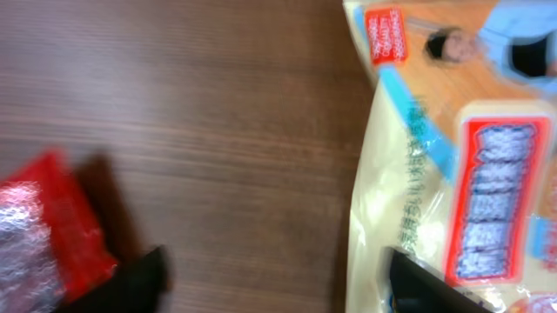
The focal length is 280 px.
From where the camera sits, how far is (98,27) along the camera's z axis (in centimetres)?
16.8

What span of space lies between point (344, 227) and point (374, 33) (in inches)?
4.23

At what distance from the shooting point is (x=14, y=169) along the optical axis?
0.565ft

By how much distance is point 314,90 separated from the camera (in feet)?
0.548

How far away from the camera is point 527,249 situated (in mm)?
134

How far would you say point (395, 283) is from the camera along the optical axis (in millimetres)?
86

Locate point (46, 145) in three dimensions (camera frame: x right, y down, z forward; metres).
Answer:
(-0.141, -0.006, 0.171)

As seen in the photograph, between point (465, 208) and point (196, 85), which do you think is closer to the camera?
point (465, 208)

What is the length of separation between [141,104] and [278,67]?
0.085 meters

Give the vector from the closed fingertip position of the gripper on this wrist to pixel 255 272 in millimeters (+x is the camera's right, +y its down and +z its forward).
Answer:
(-12, 36, 76)

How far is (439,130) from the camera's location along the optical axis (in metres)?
0.128

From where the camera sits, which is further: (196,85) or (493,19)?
(196,85)

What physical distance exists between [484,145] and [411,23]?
0.065 meters

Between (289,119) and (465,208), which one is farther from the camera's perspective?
(289,119)

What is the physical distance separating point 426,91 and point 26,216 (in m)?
0.204

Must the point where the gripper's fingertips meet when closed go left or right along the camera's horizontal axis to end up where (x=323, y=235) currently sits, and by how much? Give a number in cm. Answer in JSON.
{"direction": "right", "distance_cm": 2.9}

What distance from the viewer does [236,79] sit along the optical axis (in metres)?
0.168

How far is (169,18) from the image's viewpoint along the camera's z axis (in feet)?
0.549

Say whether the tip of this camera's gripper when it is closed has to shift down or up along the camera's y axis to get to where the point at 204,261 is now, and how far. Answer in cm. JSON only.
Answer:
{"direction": "down", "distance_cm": 3.0}

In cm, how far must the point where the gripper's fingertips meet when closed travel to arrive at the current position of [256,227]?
7.7

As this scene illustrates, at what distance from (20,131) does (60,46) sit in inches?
2.28

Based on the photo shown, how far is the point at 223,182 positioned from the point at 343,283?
95 mm

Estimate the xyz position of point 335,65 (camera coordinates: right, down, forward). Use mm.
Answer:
(35, -53, 166)

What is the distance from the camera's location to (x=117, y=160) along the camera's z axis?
0.171m

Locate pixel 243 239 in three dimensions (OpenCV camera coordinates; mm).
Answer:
(-20, 51, 171)
